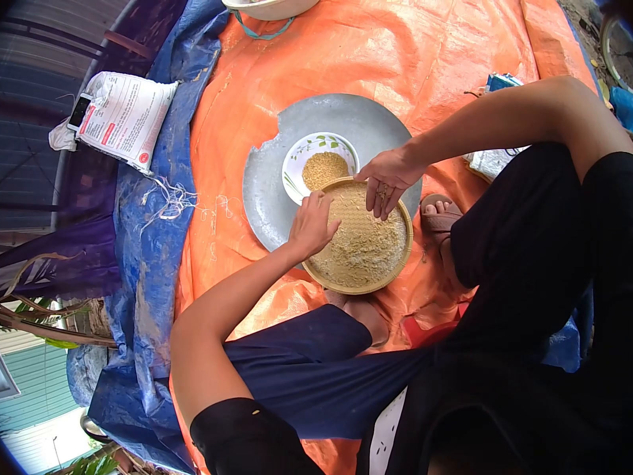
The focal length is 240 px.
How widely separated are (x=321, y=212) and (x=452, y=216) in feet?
1.078

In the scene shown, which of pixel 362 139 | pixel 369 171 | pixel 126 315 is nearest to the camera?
pixel 369 171

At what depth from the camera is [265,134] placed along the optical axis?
0.697 m

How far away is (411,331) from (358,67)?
75.5 centimetres

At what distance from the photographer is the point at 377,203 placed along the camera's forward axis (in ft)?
1.418

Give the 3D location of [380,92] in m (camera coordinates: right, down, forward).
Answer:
(0.185, -0.414, 0.595)

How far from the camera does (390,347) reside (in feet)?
2.031

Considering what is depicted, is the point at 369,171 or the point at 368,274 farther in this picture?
the point at 368,274

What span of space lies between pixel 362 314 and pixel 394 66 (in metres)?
0.711

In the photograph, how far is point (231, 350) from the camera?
0.942 feet

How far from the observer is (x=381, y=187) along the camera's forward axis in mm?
426

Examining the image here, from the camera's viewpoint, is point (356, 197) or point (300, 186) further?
point (300, 186)

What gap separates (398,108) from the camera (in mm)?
578

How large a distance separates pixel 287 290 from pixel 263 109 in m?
0.562

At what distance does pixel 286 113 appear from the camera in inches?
25.34

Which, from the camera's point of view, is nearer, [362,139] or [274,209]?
[362,139]

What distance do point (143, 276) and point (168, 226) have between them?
221mm

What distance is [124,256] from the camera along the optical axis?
2.787ft

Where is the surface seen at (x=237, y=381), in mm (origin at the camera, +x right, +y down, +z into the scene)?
(-81, 149, 211)

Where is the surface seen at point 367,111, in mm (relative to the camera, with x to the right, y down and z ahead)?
(139, -339, 585)

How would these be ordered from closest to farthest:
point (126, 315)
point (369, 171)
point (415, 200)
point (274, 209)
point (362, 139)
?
1. point (369, 171)
2. point (415, 200)
3. point (362, 139)
4. point (274, 209)
5. point (126, 315)

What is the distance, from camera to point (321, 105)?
62.7 cm

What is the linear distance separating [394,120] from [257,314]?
0.670 meters
